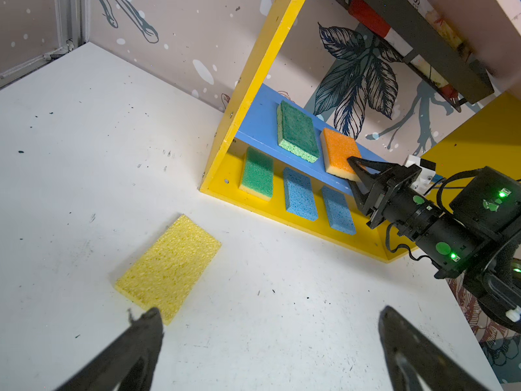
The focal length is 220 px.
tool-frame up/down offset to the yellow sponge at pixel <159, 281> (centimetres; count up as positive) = -12.6
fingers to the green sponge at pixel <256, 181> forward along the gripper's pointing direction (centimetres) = 34.7
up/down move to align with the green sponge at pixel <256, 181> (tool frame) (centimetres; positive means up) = -9.6
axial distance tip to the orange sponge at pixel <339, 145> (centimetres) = 35.4
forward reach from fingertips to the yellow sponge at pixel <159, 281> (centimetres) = 13.5
